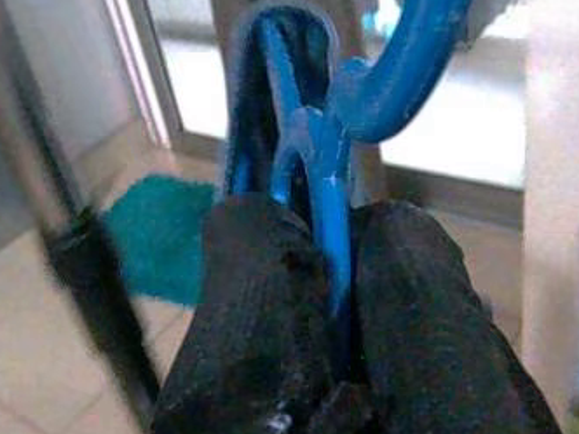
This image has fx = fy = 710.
Q: camera to the spot at pixel (34, 101) distance pls
A: 7.7 centimetres B: 14.4 centimetres C: 4.2 centimetres D: 26.8 centimetres
A: D
Q: camera to the spot at pixel (89, 304) distance pls
A: 68.5 centimetres B: 14.8 centimetres C: 147.4 centimetres D: 31.8 centimetres
A: D
Q: Give me the depth of the spot at pixel (27, 105).
A: 14.3 centimetres B: 49.4 centimetres C: 26.6 centimetres
A: C
